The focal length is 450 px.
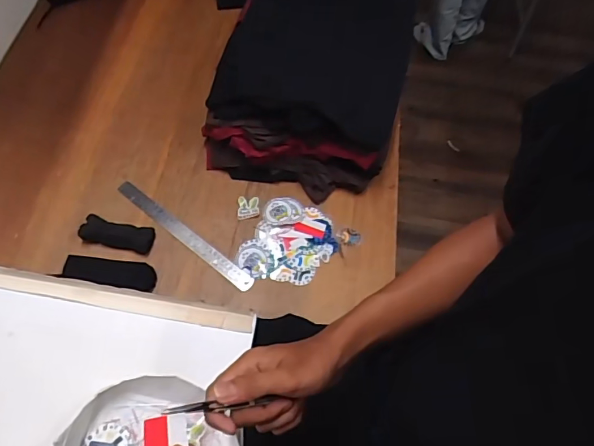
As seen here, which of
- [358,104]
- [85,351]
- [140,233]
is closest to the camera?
[85,351]

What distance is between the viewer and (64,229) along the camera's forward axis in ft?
2.76

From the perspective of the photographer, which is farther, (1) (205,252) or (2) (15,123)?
(2) (15,123)

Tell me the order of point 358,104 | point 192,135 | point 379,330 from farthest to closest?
point 358,104 → point 192,135 → point 379,330

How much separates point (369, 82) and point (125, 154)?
2.302 feet

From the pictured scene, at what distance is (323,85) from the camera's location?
123.5 centimetres

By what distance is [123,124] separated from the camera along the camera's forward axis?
0.96m

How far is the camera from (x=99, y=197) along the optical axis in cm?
86.3

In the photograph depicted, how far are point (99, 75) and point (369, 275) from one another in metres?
0.74

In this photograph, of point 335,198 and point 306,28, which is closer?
point 335,198

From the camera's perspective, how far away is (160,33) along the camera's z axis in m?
1.06

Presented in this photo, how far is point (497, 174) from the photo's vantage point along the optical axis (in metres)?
1.87

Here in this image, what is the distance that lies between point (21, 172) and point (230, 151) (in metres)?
0.41

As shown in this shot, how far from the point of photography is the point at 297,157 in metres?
0.86

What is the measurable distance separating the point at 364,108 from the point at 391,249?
0.61 m

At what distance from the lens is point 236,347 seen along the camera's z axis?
0.59 m

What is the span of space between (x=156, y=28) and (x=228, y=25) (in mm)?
173

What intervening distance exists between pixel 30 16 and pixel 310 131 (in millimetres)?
781

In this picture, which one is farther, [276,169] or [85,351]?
[276,169]

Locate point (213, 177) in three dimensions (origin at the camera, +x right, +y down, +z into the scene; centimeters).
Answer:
(-16.7, -9.1, 89.8)

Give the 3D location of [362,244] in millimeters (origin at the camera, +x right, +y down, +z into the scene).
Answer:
(124, 40, 853)

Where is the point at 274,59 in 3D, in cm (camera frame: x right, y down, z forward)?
(-5.6, -40.9, 112.2)

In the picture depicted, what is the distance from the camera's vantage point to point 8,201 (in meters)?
0.84
